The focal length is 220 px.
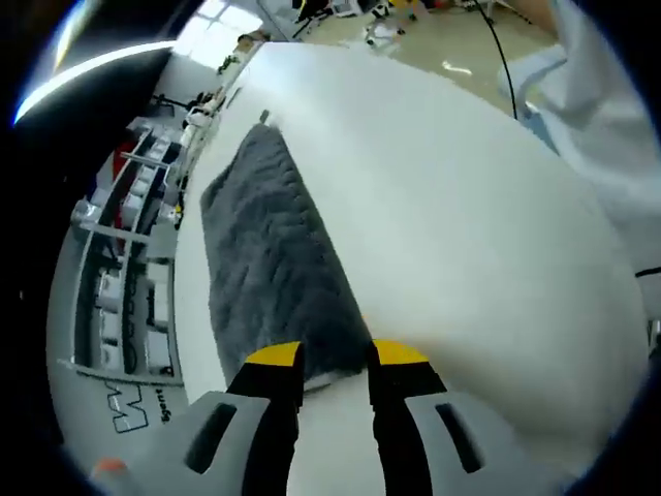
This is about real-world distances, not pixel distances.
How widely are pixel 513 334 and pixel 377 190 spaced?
0.395 feet

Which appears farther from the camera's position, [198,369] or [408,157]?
[198,369]

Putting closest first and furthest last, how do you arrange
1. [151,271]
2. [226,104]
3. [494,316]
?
[494,316]
[226,104]
[151,271]

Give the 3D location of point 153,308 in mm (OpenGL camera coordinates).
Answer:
(-2211, -735, -1905)

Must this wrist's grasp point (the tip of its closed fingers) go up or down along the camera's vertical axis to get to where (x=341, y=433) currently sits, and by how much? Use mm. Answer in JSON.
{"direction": "down", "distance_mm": 92}

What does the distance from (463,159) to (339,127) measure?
4.85 inches

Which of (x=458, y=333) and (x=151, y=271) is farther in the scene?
(x=151, y=271)

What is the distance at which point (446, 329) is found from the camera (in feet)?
0.318

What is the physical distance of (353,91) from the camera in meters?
0.180

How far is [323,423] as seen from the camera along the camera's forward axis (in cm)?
13.7

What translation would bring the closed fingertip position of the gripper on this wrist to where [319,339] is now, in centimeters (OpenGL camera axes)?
(-0.8, -0.9, -1.1)

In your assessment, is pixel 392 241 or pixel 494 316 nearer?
pixel 494 316

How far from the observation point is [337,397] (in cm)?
13.5

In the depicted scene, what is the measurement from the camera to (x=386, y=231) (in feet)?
0.436

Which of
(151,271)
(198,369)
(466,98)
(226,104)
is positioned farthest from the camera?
(151,271)

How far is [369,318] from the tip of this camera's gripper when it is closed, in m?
0.025

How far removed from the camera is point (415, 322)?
0.110 metres

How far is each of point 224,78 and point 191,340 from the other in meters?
3.620

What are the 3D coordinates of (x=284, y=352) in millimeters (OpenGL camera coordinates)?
(-25, -51, -96)

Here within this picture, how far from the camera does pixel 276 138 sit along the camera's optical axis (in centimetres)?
25.9

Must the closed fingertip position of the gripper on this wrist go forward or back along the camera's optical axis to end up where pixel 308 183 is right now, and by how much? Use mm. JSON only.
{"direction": "forward", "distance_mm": 74}

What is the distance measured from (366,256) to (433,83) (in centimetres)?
14.4

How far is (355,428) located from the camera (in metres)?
0.118

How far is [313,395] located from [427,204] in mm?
165

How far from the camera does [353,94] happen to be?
18.0 cm

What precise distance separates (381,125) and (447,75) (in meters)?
0.071

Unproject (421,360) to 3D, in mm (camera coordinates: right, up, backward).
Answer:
(37, -48, -79)
